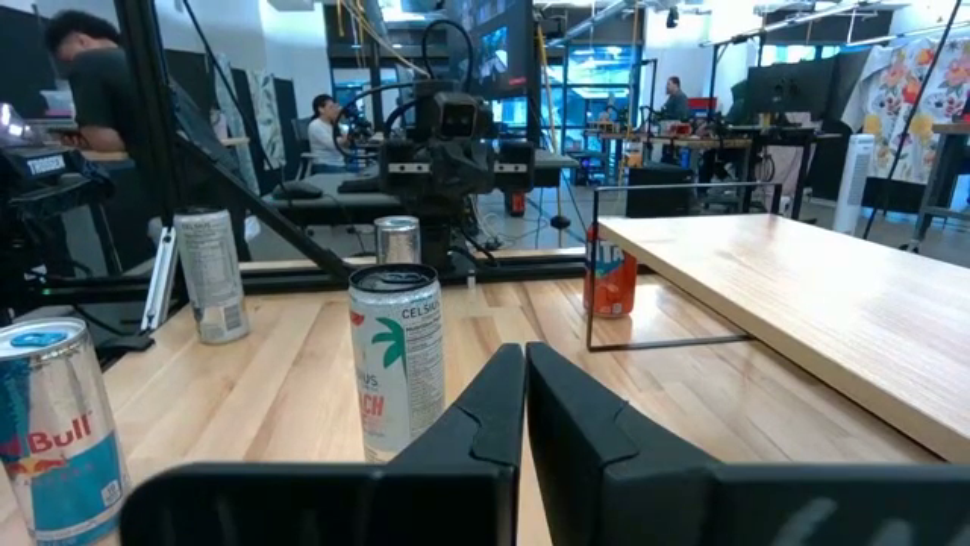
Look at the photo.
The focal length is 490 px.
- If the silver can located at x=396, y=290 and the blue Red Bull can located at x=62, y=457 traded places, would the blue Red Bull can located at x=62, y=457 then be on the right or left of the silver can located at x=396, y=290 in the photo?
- Right.
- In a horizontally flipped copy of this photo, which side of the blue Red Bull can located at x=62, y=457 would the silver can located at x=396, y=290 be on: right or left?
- Left.
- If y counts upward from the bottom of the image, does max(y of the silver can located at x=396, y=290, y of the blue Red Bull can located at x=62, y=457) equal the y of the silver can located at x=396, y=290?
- Yes.
